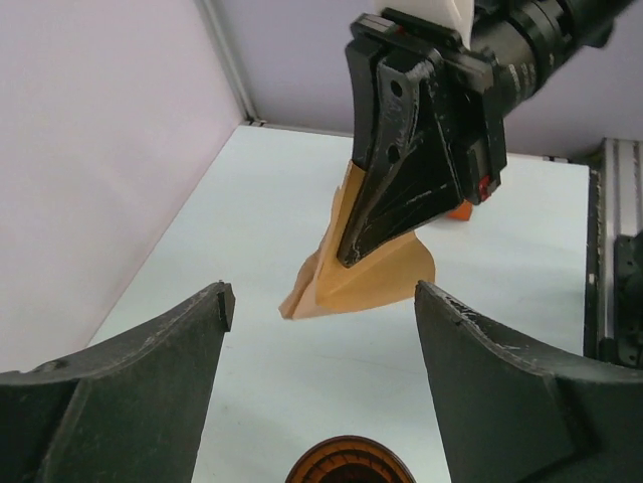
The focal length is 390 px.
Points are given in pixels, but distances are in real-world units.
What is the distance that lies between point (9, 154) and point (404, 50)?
0.539 meters

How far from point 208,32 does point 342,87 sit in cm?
28.5

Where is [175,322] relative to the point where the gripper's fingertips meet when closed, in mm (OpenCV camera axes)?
(-38, 3, -45)

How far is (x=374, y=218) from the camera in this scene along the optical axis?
0.735 ft

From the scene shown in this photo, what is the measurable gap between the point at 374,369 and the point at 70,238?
484 mm

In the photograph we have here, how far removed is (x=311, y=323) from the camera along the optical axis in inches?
23.16

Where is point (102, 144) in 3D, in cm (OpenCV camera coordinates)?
(-34.5, -15.5, 60.5)

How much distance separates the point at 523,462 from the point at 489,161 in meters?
0.162

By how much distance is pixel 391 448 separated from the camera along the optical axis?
18.76 inches

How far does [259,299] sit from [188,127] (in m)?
0.384

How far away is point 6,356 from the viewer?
1.732ft

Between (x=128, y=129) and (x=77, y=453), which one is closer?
(x=77, y=453)

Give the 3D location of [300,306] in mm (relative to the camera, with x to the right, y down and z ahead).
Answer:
(-16, 40, 255)

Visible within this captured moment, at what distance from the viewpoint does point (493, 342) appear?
89 millimetres

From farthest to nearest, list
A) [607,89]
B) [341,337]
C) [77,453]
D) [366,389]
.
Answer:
[607,89] > [341,337] > [366,389] > [77,453]

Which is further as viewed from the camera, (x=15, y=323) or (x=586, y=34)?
(x=15, y=323)

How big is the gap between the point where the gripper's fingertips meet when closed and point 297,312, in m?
0.113

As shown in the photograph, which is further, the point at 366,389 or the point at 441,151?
the point at 366,389

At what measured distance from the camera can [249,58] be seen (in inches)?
32.58

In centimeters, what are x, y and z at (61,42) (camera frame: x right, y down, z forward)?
(-35.5, -27.2, 52.4)

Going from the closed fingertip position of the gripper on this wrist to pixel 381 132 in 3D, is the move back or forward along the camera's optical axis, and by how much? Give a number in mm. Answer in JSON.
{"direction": "forward", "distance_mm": 48}

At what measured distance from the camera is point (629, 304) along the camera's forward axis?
515 millimetres

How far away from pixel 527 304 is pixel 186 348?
55.1 cm

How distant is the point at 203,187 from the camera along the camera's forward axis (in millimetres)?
798

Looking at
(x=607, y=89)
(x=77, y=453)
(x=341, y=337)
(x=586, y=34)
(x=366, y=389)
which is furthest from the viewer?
(x=607, y=89)

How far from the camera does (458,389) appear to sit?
0.342ft

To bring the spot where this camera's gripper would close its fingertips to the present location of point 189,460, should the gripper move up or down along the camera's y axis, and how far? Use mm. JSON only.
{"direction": "down", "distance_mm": 44}
